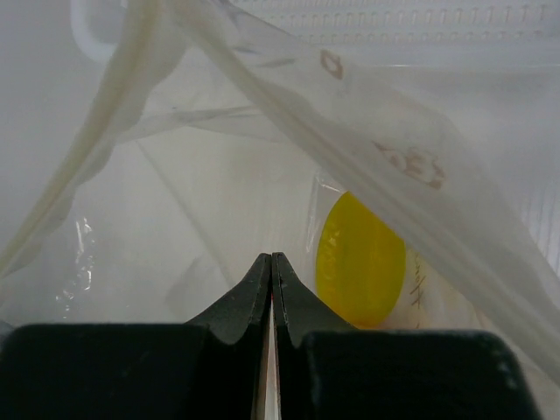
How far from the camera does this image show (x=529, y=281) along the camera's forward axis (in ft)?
0.721

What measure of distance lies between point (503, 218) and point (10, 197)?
550 millimetres

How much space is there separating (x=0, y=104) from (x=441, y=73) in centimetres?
53.1

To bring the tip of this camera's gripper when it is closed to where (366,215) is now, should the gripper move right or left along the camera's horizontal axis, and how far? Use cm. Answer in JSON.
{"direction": "right", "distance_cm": 6.5}

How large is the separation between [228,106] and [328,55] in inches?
3.83

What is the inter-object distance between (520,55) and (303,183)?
0.553 feet

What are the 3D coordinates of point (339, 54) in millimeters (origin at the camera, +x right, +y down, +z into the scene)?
(46, -123, 265)

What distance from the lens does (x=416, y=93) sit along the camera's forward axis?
0.803 ft

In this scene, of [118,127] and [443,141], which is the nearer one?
[443,141]

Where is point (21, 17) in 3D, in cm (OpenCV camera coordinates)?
(-32.5, -24.5, 42.7)

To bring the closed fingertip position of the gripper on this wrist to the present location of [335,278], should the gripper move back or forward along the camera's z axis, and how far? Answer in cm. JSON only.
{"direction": "forward", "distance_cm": 9.2}

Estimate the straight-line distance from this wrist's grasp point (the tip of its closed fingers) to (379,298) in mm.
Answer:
117

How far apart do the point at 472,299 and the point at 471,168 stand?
0.090m

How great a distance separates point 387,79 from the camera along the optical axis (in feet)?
0.827

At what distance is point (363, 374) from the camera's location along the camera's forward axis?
0.102ft

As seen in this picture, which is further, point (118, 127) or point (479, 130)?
point (118, 127)

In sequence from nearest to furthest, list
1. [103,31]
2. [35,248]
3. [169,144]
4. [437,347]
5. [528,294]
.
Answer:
1. [437,347]
2. [528,294]
3. [103,31]
4. [169,144]
5. [35,248]

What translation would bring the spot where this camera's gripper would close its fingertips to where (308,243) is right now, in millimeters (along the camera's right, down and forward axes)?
(27, 5, 132)

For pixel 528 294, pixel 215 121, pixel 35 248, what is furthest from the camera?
pixel 35 248

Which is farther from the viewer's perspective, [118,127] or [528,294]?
[118,127]

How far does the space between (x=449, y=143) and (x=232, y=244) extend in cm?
19.3

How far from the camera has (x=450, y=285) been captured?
0.778 feet

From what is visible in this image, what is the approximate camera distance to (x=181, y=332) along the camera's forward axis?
0.034m

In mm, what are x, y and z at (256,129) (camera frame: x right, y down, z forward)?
(-20, -73, 297)

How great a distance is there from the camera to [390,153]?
25.5 centimetres

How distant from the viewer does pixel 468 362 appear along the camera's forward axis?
3.2cm

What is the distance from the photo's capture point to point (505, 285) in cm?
22.5
